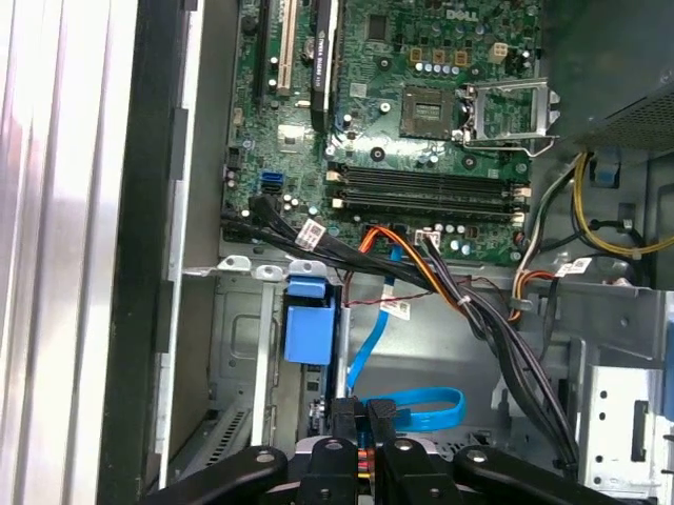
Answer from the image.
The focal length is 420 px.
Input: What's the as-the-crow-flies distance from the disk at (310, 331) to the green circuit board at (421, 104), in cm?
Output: 23.0
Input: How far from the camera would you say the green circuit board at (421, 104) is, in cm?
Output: 33.9
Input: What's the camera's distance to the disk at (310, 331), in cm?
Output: 19.5
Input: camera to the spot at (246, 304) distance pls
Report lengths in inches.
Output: 13.9
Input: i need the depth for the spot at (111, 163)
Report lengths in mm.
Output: 355
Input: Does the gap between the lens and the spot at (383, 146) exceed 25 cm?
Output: yes
